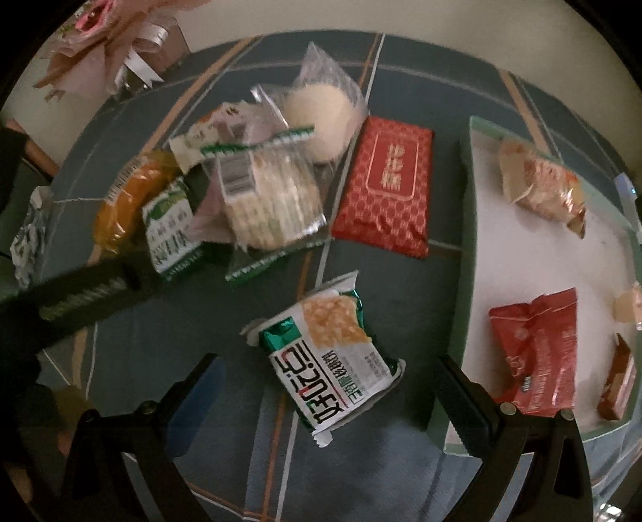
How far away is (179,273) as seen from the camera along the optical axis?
175mm

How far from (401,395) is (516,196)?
0.17 meters

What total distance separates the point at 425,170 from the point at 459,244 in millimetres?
62

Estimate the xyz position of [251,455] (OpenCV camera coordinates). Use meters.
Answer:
(-0.053, 0.126, 0.140)

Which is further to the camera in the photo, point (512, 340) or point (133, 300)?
point (133, 300)

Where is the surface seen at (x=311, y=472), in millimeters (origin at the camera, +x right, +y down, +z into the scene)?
(-9, 132, 134)

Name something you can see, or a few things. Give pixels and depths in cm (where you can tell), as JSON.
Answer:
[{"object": "white tray", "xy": [534, 249], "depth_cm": 14.8}, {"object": "green cracker packet", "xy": [329, 353]}]

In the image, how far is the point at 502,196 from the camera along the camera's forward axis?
16.1 centimetres

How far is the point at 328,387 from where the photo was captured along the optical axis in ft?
0.40

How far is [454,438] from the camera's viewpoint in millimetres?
126

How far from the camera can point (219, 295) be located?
16.9 centimetres

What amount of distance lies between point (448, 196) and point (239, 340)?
19.0 centimetres

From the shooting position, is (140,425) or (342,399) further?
(342,399)

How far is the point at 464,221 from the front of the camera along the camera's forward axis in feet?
0.52

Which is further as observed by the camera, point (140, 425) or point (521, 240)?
point (521, 240)

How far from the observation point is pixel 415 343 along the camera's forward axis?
5.83 inches

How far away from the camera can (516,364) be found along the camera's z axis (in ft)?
0.38

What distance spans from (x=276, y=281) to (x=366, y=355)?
8.0 cm
